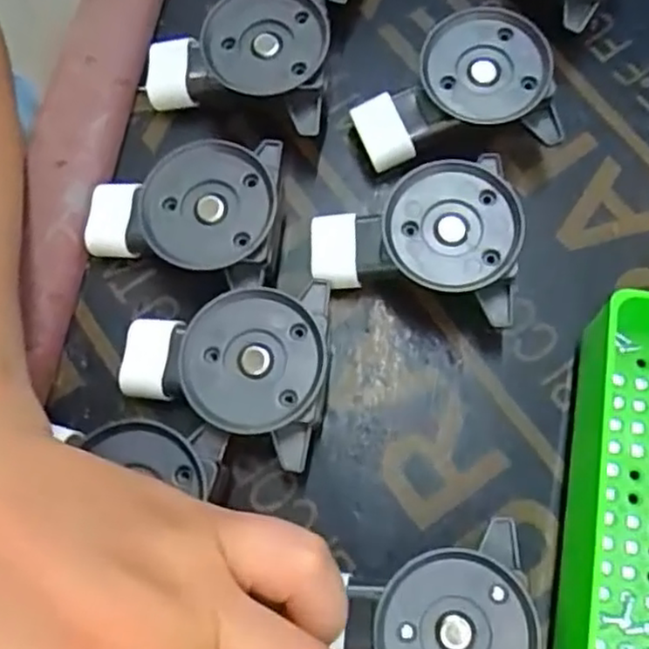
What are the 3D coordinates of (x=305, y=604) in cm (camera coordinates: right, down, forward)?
(-0.4, 6.0, 14.9)

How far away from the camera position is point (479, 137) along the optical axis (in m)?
0.245

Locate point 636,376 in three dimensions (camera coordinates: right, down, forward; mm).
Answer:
(98, 16, 212)

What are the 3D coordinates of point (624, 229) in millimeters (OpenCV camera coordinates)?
(106, -34, 238)

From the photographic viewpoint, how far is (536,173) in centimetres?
24.7

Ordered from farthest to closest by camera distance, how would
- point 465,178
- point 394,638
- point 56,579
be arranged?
point 465,178
point 394,638
point 56,579

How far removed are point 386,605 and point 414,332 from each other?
0.288 ft

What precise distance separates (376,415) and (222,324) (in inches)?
2.32

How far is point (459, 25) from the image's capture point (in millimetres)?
228

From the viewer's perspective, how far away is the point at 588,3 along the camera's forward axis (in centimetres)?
23.8

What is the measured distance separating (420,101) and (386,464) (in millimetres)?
122

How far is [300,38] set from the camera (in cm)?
23.2

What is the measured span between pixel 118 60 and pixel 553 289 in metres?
0.175

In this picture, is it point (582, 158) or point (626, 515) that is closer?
point (626, 515)

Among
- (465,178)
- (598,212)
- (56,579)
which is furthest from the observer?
(598,212)

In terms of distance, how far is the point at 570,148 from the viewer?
0.806ft

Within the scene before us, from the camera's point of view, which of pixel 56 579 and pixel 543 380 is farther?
pixel 543 380

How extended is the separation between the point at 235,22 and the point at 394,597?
7.50 inches

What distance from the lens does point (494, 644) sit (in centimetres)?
18.2

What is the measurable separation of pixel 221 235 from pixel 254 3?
0.086 metres

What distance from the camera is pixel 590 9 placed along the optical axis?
0.241m

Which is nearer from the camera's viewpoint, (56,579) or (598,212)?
(56,579)

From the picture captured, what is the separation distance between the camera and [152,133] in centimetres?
25.9
